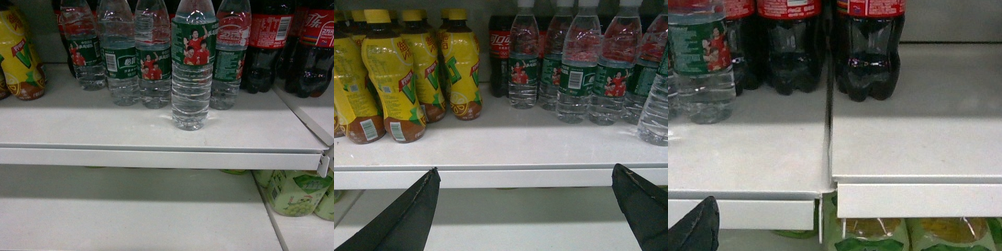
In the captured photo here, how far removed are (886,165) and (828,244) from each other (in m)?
0.15

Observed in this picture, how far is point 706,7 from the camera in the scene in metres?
0.36

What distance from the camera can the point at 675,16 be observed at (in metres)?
0.36

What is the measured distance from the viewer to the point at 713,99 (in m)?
0.41

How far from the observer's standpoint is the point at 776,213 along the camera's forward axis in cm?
32.9

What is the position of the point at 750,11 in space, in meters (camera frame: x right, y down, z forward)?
(-0.100, -0.135, 0.433)

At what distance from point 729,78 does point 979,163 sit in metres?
0.28

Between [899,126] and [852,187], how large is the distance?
11.3 cm

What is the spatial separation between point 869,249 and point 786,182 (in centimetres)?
15.1

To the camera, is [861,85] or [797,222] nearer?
[797,222]

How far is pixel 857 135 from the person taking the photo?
0.39m

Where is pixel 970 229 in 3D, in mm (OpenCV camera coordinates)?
(148, 114, 399)

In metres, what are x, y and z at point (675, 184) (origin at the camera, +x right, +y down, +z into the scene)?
(-0.146, 0.054, 0.335)

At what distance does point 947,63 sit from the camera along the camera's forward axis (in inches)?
21.99

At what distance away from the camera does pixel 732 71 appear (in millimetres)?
424

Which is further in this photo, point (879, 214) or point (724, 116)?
point (724, 116)

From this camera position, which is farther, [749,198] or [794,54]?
[794,54]

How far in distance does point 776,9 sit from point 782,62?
6.9 centimetres

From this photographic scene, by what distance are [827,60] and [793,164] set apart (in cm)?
21.7

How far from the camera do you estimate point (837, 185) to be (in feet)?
1.09

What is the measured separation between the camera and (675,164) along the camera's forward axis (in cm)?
36.0
